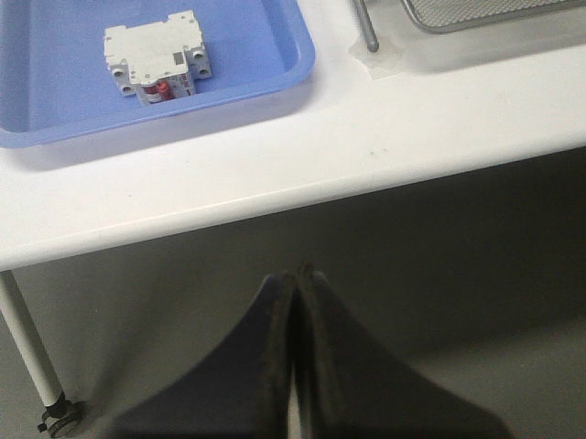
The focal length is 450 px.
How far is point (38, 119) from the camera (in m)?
0.373
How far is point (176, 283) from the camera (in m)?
1.001
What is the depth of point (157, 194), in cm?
33.8
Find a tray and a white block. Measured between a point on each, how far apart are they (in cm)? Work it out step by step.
Tray: at (274, 50), depth ~ 39.9 cm
White block: at (153, 65), depth ~ 34.9 cm
Difference in the image plane ~ 9.5 cm
Depth difference = 39.9 - 34.9 = 5.0 cm
Straight-line distance = sqrt(difference in the image plane**2 + depth difference**2) = sqrt(9.5**2 + 5.0**2) = 10.7 cm
